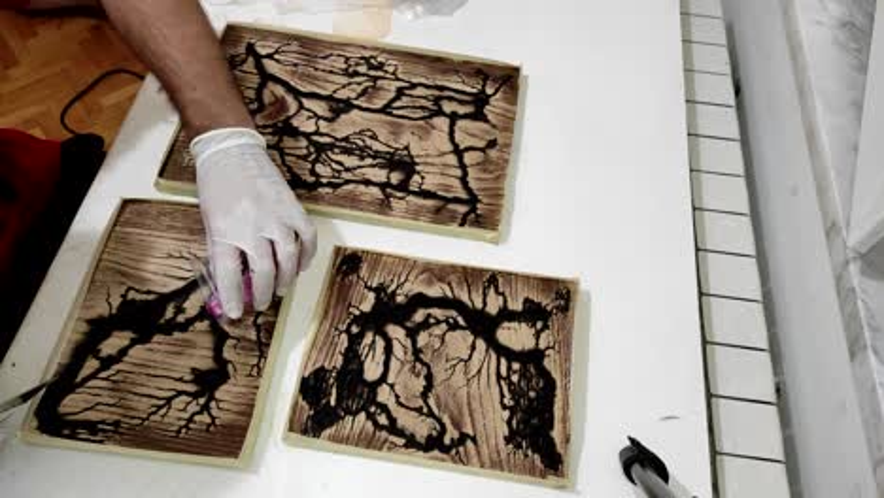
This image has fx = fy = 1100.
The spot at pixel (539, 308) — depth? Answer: Approximately 105.5 cm
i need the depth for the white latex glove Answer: Approximately 104.1 cm
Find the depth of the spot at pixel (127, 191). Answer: Approximately 112.7 cm
